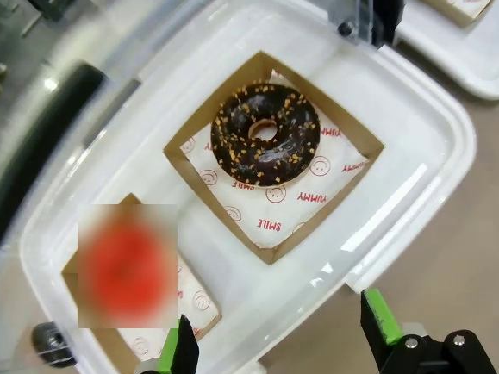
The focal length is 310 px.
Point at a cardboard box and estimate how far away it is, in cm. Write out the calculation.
Location: (258, 66)
Edge pixels: (213, 93), (331, 212)
Size in pixels = sqrt((331 - 213)**2 + (212 - 93)**2) = 168 px
Real size ~ 14.9 cm
Depth = focal length * real size / size in pixels = 310 * 14.9 / 168 = 27.5 cm
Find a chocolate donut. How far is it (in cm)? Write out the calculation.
Location: (255, 161)
Edge pixels: (211, 134), (319, 134)
Size in pixels = 319 - 211 = 108 px
Real size ~ 9.1 cm
Depth = focal length * real size / size in pixels = 310 * 9.1 / 108 = 26.1 cm
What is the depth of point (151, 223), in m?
0.272
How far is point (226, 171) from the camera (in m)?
0.258
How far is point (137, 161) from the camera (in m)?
0.285
